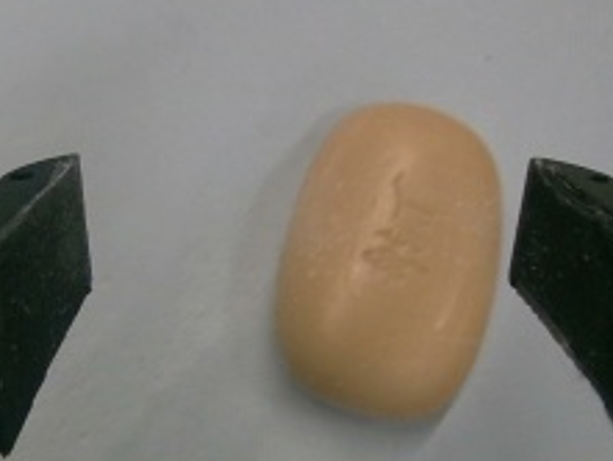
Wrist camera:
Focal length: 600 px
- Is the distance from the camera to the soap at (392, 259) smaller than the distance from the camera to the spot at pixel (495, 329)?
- yes
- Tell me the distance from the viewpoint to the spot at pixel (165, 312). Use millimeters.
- 175 millimeters
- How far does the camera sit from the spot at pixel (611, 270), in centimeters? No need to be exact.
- 9 centimeters
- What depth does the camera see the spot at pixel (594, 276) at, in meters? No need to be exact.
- 0.09 meters
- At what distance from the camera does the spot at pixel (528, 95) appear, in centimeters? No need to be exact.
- 21 centimeters
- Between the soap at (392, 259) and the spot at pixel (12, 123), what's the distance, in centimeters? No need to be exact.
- 13 centimeters
